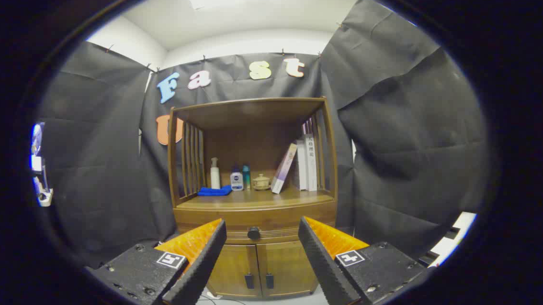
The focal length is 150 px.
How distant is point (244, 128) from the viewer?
0.81m

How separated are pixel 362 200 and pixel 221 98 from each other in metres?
1.41

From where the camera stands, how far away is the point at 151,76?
3.449 feet

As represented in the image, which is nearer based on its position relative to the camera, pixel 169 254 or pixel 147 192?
pixel 169 254

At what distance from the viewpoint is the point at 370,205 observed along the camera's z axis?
2.627 feet

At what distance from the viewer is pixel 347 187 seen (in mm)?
1032

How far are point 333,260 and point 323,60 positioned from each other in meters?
1.68

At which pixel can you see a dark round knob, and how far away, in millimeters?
(254, 233), 366 millimeters

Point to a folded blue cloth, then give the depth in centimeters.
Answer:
(214, 191), 62.2 centimeters

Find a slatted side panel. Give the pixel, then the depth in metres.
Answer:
[191, 162], 0.614 metres

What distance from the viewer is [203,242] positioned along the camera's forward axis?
0.09 meters

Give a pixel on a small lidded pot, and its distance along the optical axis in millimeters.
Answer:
(261,182), 706 millimeters

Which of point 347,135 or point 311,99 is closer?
point 311,99

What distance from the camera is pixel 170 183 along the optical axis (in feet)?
1.38

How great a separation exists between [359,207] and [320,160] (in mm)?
681

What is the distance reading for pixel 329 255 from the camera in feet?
0.24

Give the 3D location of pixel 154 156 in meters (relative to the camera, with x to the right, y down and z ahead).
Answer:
(-0.944, 0.020, 0.990)

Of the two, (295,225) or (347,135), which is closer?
(295,225)

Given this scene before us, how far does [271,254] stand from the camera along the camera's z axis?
399 millimetres

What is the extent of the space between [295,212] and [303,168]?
0.26 metres

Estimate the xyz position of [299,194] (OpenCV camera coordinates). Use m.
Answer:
(0.112, 0.187, 0.570)
